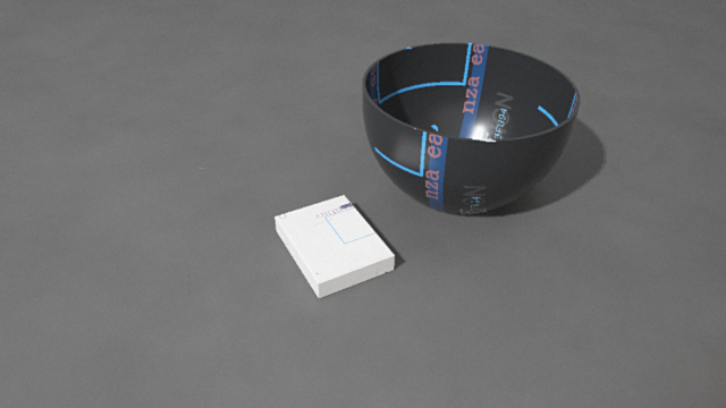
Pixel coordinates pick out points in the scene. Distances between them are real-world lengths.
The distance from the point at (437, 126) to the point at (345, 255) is 14 cm.
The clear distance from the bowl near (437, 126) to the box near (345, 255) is 3 cm.
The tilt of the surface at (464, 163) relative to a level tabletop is 87 degrees.
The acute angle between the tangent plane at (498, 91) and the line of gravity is 13 degrees.
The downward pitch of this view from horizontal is 38 degrees.
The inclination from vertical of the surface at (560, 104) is 4 degrees.
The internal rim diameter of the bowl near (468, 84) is 11 cm.
